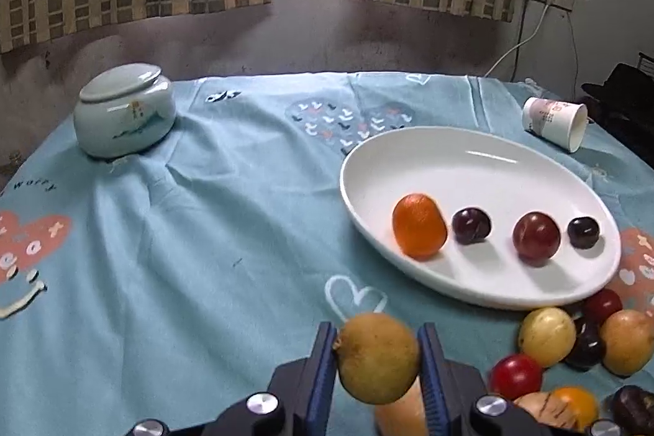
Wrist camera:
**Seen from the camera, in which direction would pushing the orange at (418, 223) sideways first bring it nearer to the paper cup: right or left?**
Right

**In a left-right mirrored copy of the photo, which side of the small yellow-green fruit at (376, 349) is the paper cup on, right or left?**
Left

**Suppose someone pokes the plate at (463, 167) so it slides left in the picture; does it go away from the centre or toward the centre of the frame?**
Toward the centre

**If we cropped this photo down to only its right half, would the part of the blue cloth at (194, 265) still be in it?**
No

